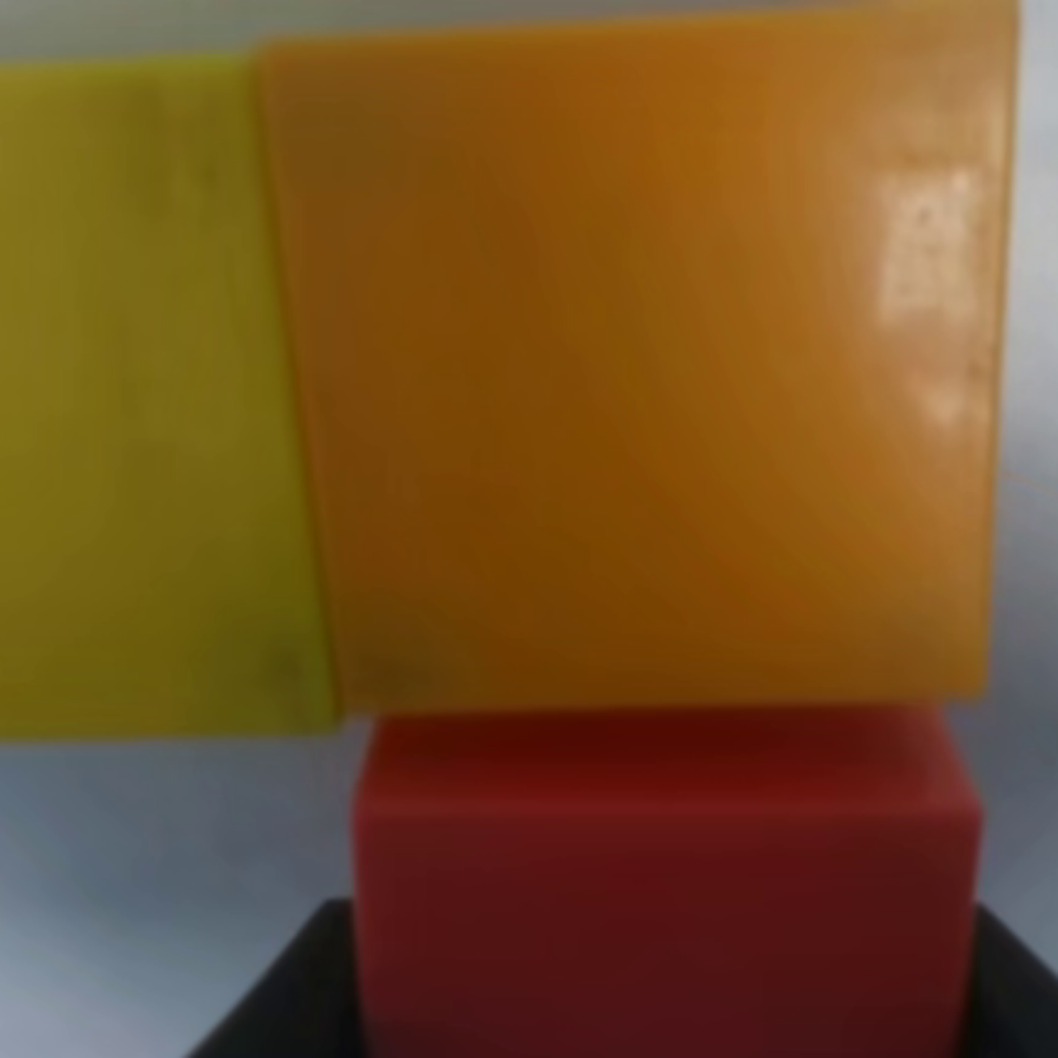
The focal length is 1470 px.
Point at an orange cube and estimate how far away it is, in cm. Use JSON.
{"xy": [632, 366], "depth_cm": 8.5}
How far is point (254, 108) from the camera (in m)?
0.082
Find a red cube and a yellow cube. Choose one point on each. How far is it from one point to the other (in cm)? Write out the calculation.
Red cube: at (669, 927), depth ≈ 9.9 cm
Yellow cube: at (59, 403), depth ≈ 9.0 cm
Difference in the image plane ≈ 5.0 cm
Depth difference = 9.9 − 9.0 = 0.9 cm
Straight-line distance = √(difference in the image plane² + depth difference²) = √(5.0² + 0.9²) = 5.1 cm
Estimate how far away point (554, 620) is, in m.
0.091
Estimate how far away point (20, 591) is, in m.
0.094
